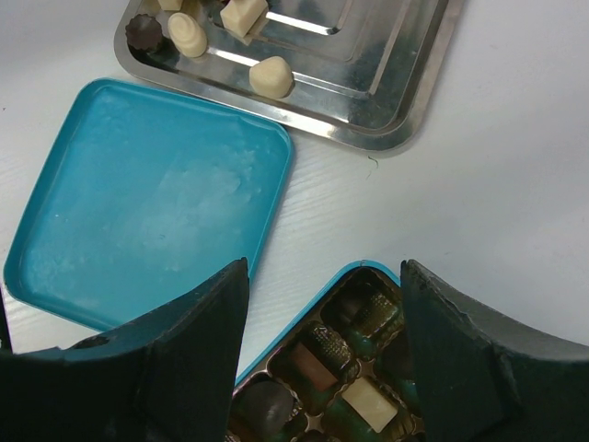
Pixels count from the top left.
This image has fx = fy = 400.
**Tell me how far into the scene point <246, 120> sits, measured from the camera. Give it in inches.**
~12.4 in

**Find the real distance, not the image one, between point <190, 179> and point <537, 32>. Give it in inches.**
~11.4 in

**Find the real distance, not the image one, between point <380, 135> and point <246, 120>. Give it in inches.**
~4.1 in

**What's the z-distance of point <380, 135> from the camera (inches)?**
~11.4 in

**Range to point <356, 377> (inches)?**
~9.8 in

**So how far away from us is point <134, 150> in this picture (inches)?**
~12.9 in

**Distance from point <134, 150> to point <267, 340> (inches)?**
~7.2 in

